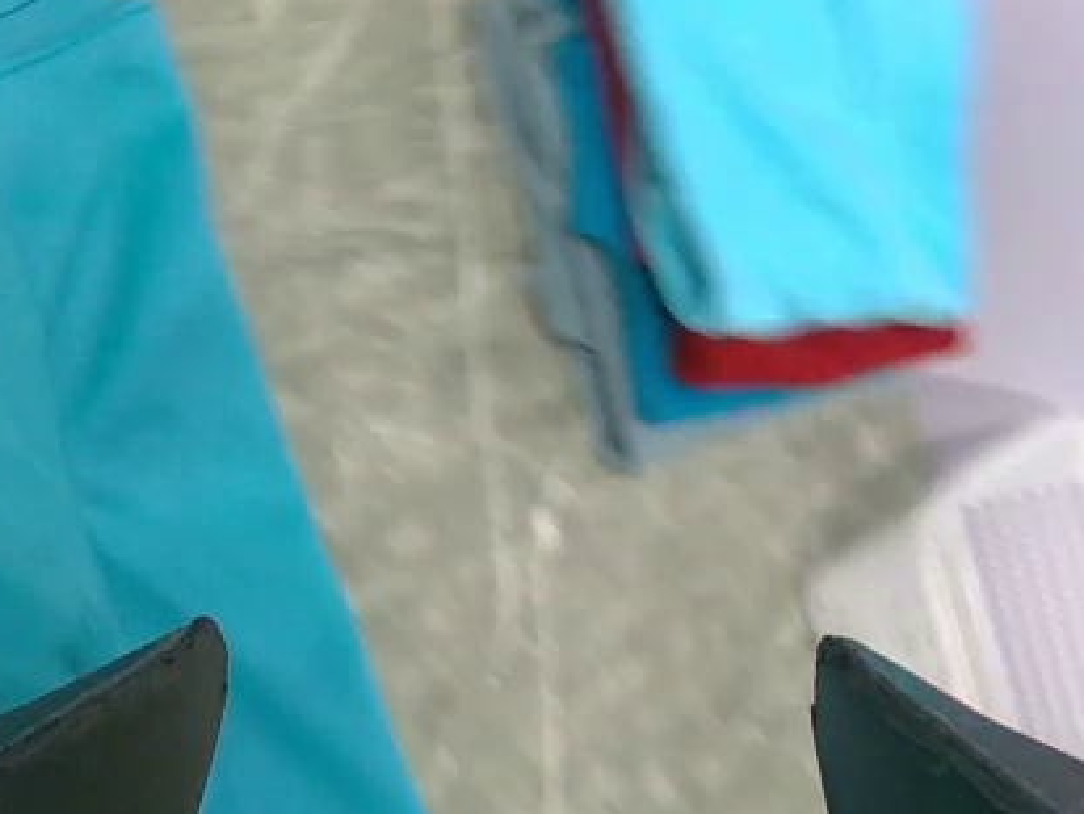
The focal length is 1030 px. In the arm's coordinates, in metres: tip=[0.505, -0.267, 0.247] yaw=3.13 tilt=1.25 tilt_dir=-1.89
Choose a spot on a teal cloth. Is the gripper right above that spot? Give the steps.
Teal cloth: pixel (1, 447)
Where the gripper would land: (39, 716)
Error right in the image ≈ -0.023 m
Error up in the image ≈ 0.080 m
Image right, in the arm's axes = (cos(yaw), sin(yaw)) = (cos(3.13), sin(3.13)) = (-1.000, 0.012)
Image up, in the arm's axes = (-sin(yaw), cos(yaw)) = (-0.012, -1.000)
Move = error right · image right + error up · image up = -0.023 · (-1.000, 0.012) + 0.080 · (-0.012, -1.000) = (0.022, -0.080) m
Goal = tip + move = (0.505, -0.267) + (0.022, -0.080) = (0.527, -0.347) m
Length of the move = √(0.022² + (-0.080)²) = 0.083 m
Lined up (within 0.02 m)? 0.083 ≥ 0.02, so no
